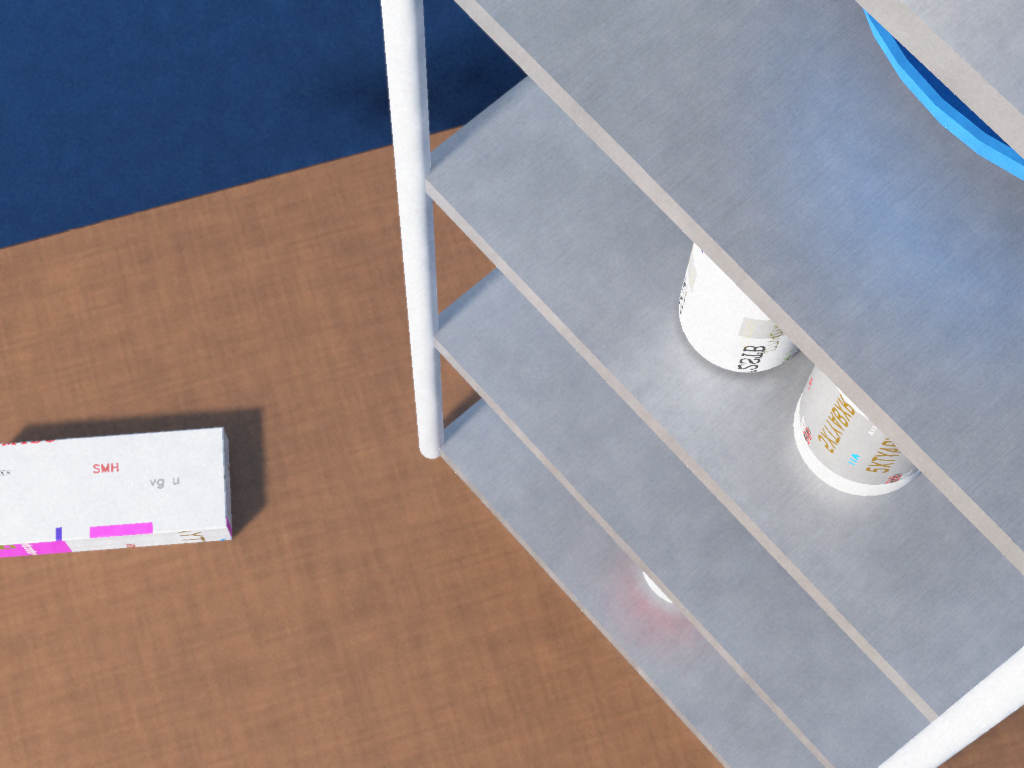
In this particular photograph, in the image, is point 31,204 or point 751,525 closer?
point 751,525

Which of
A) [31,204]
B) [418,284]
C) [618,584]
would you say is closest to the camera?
[418,284]

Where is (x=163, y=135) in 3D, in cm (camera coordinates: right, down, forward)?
(-29.6, -21.1, 170.6)

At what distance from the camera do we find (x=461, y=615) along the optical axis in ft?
3.784

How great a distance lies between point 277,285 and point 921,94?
69.4 centimetres

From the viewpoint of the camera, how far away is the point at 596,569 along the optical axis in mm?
1150

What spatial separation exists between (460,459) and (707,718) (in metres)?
0.205

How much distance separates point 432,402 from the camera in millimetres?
1091

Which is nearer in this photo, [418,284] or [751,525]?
[751,525]

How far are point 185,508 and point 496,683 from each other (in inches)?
7.99

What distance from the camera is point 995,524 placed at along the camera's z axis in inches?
23.36

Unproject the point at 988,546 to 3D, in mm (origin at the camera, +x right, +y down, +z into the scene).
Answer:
(185, 63, 780)

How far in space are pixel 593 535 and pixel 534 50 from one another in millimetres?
550

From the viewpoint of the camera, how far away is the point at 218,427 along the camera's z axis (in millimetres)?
1161

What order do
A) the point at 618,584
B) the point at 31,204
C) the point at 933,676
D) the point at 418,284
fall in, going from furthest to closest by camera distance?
the point at 31,204 → the point at 618,584 → the point at 418,284 → the point at 933,676

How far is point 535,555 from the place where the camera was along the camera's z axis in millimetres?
1156

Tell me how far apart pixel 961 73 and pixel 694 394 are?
0.364 m

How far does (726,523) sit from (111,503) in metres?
0.374

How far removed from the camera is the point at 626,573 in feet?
3.770

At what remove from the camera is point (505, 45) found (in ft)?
2.146

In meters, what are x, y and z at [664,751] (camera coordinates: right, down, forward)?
(0.086, 0.206, 1.129)

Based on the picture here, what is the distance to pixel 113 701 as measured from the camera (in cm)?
113.3

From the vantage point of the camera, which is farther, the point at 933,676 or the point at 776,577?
the point at 776,577
